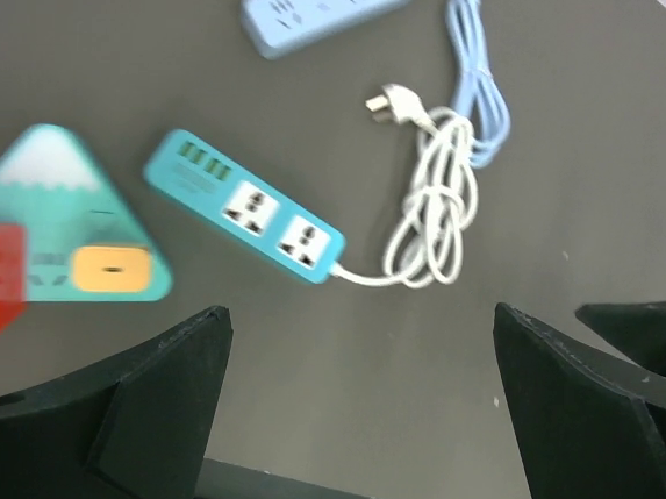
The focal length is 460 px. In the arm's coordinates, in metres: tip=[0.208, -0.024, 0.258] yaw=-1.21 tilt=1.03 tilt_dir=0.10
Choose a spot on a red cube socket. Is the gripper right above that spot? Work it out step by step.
Red cube socket: pixel (1, 239)
Where the gripper would land: (243, 309)
Error right in the picture ≈ -0.148 m
Error up in the picture ≈ 0.040 m
Picture right, in the arm's axes = (cos(yaw), sin(yaw)) = (cos(-1.21), sin(-1.21)) = (0.353, -0.936)
Picture up, in the arm's axes = (-sin(yaw), cos(yaw)) = (0.936, 0.353)
Move = error right * picture right + error up * picture up = -0.148 * (0.353, -0.936) + 0.040 * (0.936, 0.353) = (-0.015, 0.153) m
Goal = tip + move = (0.208, -0.024) + (-0.015, 0.153) = (0.193, 0.129) m
Length of the move = sqrt((-0.015)^2 + 0.153^2) = 0.154 m
Lined up (within 0.02 m)? 0.154 >= 0.02, so no
